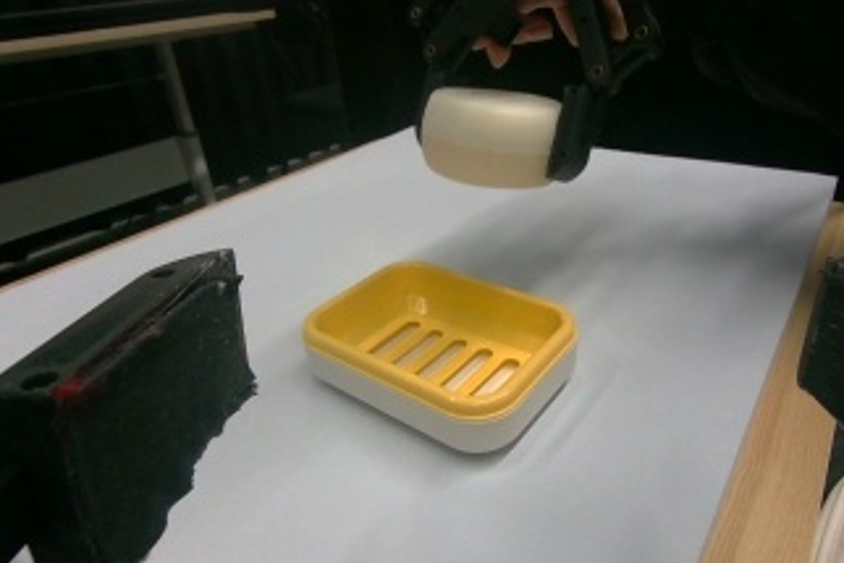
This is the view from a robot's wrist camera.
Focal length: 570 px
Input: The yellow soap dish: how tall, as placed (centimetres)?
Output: About 3.6 cm.
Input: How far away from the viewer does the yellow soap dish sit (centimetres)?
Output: About 31.2 cm.
